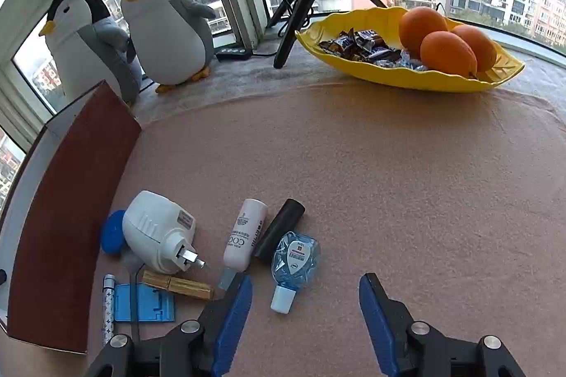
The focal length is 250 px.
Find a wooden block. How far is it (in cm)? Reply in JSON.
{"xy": [180, 285], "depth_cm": 17.1}
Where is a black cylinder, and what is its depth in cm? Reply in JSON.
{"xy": [281, 230], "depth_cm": 18.4}
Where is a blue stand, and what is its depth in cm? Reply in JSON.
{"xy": [143, 304], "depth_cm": 18.0}
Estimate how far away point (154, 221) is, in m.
0.161
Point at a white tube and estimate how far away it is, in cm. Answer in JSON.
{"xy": [246, 236], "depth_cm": 18.1}
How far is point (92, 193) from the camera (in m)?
0.214
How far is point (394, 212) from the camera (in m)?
0.192
